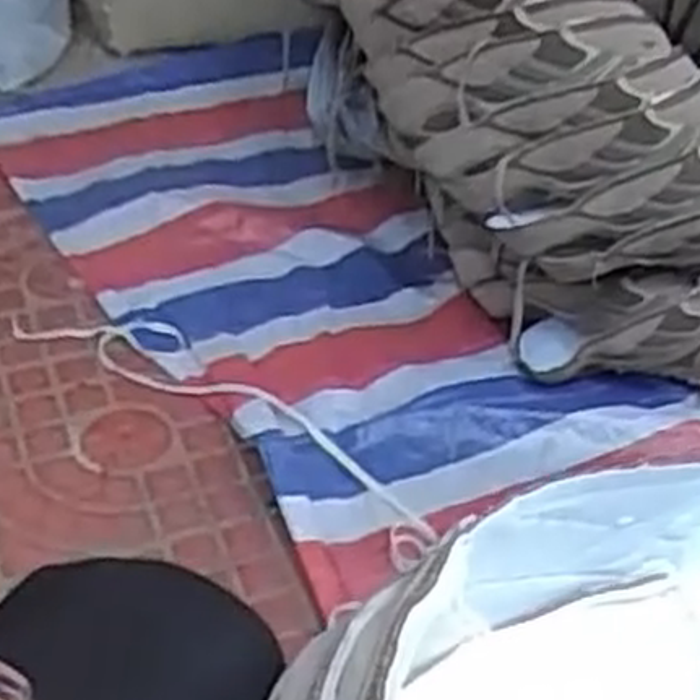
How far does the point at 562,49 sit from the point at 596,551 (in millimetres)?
595

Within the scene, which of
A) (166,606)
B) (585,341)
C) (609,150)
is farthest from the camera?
(585,341)

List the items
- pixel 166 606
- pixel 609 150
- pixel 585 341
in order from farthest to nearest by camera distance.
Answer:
pixel 585 341
pixel 609 150
pixel 166 606

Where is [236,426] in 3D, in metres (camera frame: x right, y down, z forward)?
(-0.095, 0.066, 1.081)

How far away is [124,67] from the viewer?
60.20 inches

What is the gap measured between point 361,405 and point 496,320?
0.162 metres

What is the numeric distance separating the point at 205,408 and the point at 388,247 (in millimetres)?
274

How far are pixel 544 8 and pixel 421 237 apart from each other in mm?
341

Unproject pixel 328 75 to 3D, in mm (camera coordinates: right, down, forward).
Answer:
(-21, -309, 1427)

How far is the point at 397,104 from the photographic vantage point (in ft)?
3.448

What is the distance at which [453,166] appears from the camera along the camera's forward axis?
103.2 centimetres

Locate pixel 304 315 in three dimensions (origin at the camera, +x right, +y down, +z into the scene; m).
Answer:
(-0.042, -0.032, 1.213)

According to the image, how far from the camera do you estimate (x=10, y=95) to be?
150.0 centimetres

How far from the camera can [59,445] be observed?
1104 millimetres

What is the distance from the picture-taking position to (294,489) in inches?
40.34

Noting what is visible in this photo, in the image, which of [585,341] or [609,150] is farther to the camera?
[585,341]

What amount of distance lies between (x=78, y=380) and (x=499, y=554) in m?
0.774

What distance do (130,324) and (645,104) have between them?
53.4 cm

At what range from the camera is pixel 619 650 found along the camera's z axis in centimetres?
46.0

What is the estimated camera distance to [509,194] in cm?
101.6

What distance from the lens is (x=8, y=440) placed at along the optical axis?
1.123 meters

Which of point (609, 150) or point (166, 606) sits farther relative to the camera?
point (609, 150)
